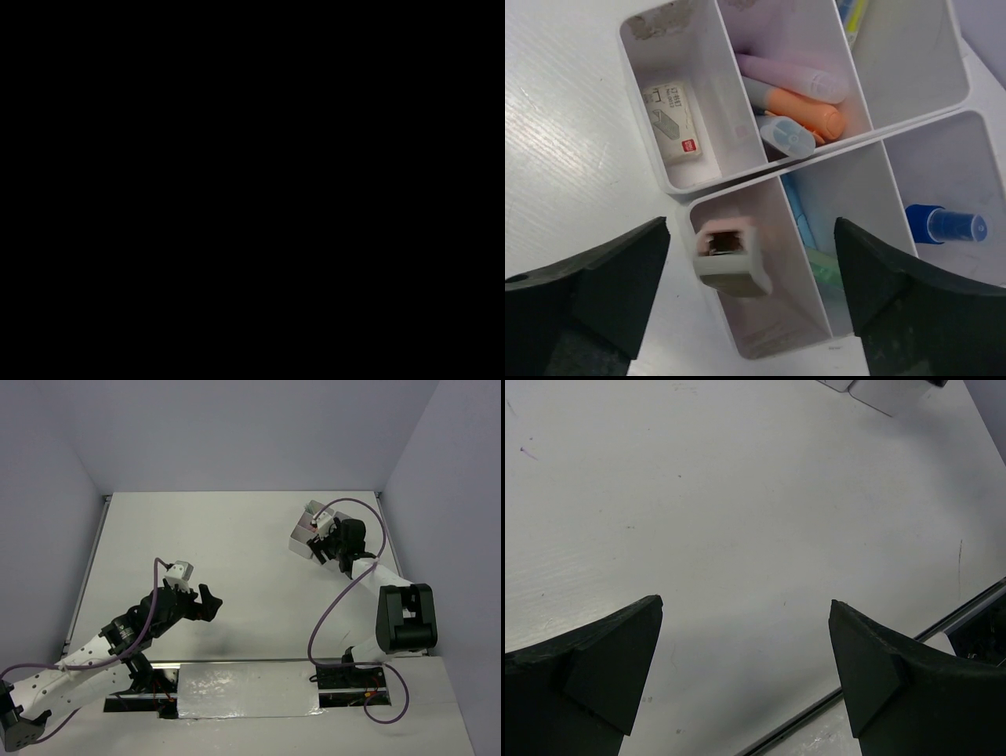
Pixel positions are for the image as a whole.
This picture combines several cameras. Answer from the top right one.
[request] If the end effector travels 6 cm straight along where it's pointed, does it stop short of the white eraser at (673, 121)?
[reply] yep
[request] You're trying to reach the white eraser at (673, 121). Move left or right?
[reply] left
